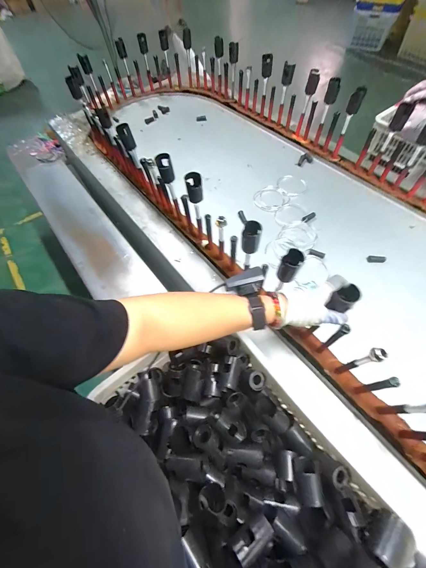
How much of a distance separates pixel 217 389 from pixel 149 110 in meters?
1.237

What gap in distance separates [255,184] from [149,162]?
16.00 inches

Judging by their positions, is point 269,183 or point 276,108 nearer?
point 269,183

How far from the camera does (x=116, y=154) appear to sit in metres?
1.001

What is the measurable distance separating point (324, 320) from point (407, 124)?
0.772 metres

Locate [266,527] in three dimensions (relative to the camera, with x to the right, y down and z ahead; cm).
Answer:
(8.5, 38.6, 39.0)

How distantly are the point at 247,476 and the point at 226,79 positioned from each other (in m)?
1.553

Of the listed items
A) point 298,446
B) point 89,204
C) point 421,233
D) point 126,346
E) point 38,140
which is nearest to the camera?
point 126,346

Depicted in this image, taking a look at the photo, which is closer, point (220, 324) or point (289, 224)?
point (220, 324)

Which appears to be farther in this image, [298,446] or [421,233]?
[421,233]

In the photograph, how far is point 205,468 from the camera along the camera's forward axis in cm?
44.5

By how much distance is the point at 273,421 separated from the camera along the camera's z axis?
47.7 centimetres

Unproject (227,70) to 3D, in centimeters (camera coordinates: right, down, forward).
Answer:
(6.9, -99.4, 114.2)

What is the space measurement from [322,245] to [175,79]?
123.7 cm

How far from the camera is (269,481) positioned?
47.4 centimetres

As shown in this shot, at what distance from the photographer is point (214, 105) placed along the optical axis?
119.7 centimetres

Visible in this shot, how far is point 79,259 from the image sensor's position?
3.399ft

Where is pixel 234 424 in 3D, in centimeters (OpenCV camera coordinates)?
(4.1, 27.2, 47.6)

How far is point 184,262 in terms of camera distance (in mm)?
789

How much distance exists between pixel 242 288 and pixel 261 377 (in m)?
0.211

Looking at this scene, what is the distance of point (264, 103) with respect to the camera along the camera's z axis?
110.0cm

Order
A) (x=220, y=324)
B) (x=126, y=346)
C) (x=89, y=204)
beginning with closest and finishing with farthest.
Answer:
(x=126, y=346) → (x=220, y=324) → (x=89, y=204)

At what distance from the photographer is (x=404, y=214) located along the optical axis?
2.803ft
